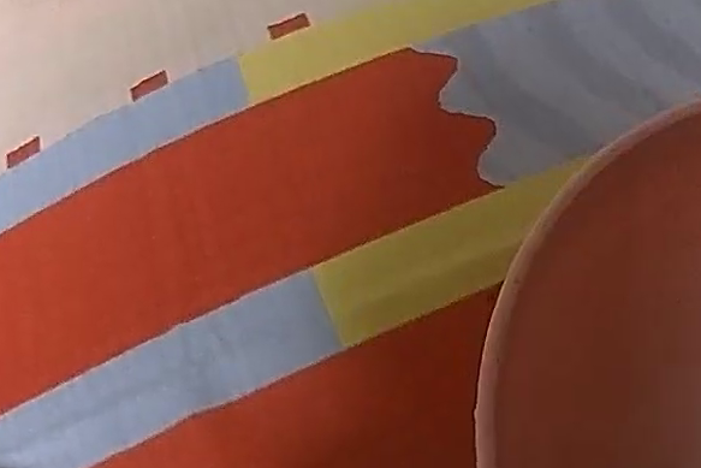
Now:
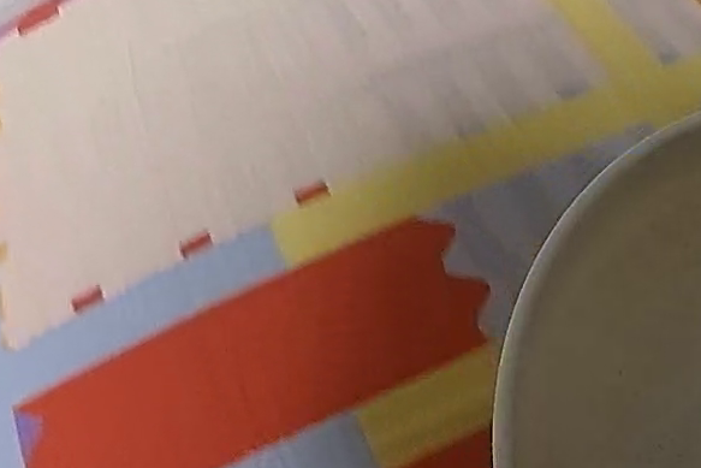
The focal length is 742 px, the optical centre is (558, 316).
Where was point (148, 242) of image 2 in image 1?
[98, 86]
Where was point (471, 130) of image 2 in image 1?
out of view
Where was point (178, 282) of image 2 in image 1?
[124, 125]
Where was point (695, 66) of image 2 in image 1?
out of view
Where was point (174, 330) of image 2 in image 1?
[113, 179]
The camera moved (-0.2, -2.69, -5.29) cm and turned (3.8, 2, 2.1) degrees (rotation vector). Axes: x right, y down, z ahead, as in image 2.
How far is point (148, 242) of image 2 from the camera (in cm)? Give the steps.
Match in image 1: (98, 86)
Lens distortion: too large to triangulate
Depth ≈ 24.7 cm
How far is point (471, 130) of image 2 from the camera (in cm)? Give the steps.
Match in image 1: out of view, so can't triangulate
Depth ≈ 28.0 cm
